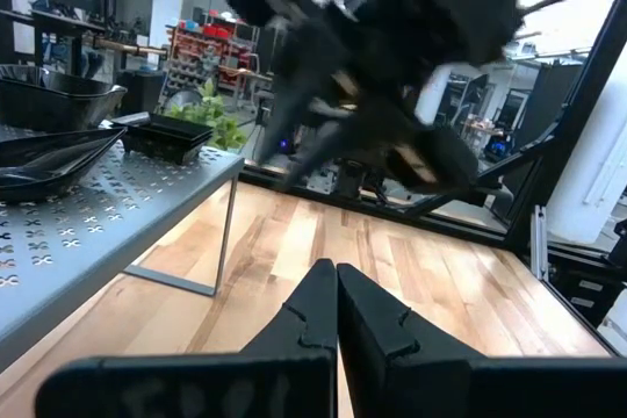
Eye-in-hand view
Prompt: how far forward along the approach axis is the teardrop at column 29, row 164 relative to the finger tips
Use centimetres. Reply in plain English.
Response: The approach depth from the fingertips to the teardrop at column 29, row 164 is about 9.3 cm.

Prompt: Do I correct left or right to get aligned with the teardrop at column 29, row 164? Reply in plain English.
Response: To bring the tool in line with the teardrop at column 29, row 164, nudge it left.

